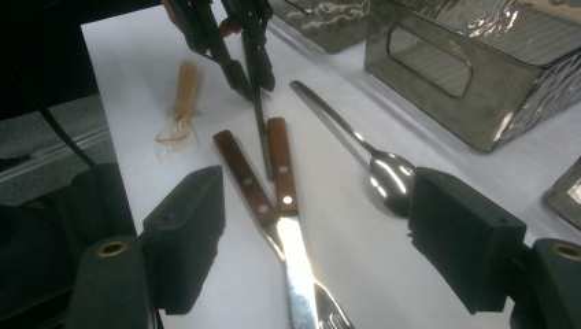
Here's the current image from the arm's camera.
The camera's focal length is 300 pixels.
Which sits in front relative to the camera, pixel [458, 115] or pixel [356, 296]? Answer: Pixel [356, 296]
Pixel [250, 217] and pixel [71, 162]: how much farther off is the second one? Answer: 921 millimetres
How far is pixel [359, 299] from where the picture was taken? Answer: 168 millimetres
